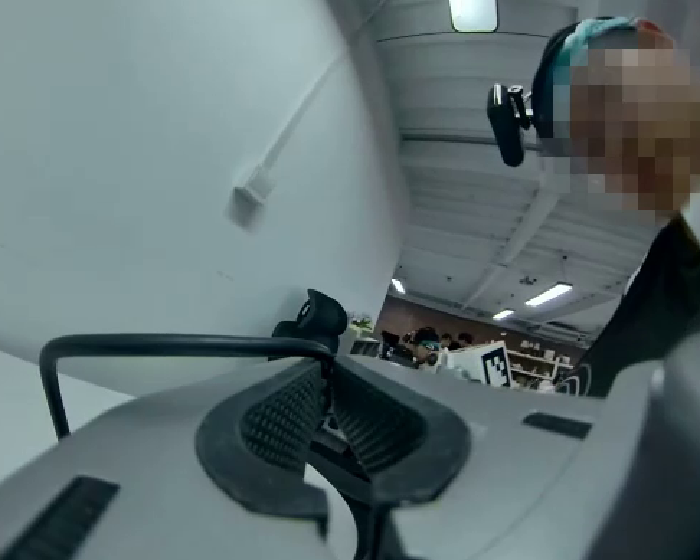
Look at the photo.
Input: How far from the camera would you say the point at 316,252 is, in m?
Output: 0.966
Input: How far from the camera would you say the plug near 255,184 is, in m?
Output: 0.524
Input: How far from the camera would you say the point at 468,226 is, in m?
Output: 2.538
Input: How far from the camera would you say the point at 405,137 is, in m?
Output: 1.605
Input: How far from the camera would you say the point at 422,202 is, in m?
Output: 2.420
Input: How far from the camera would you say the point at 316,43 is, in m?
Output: 0.540
